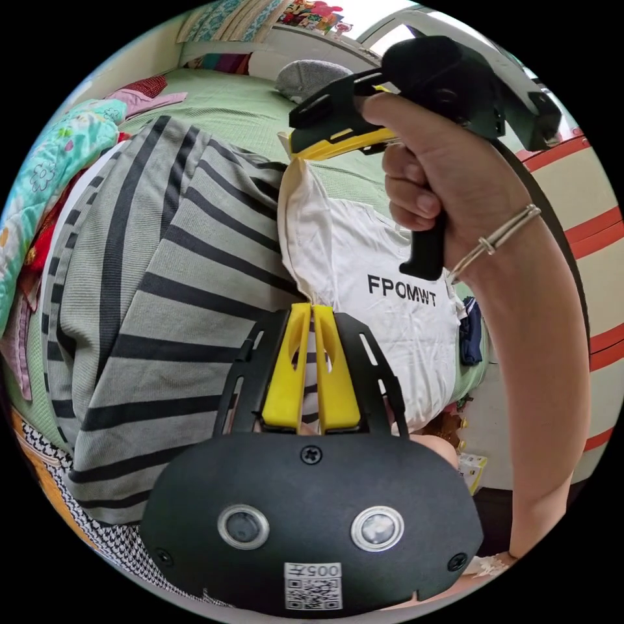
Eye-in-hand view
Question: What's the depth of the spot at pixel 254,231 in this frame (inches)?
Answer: About 7.5in.

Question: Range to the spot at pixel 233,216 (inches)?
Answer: Roughly 6.7in.

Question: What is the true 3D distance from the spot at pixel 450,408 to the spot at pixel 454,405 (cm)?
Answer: roughly 4.5cm

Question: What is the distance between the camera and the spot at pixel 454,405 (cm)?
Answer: Roughly 107.9cm from the viewpoint.

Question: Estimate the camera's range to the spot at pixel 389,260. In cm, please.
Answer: Looks like 53.3cm.

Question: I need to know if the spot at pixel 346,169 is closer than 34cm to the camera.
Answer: no

